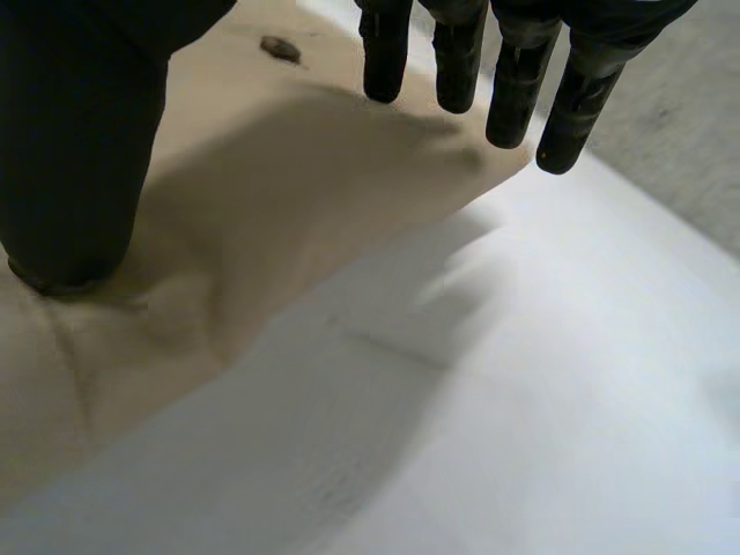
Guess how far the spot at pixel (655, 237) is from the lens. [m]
0.422 meters
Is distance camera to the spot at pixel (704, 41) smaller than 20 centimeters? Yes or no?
no
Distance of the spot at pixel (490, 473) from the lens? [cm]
14.8 centimeters
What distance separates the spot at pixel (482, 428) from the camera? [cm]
16.0 centimeters
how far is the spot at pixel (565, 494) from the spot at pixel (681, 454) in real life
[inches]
3.3 inches
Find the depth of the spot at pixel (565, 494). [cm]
15.5 centimeters
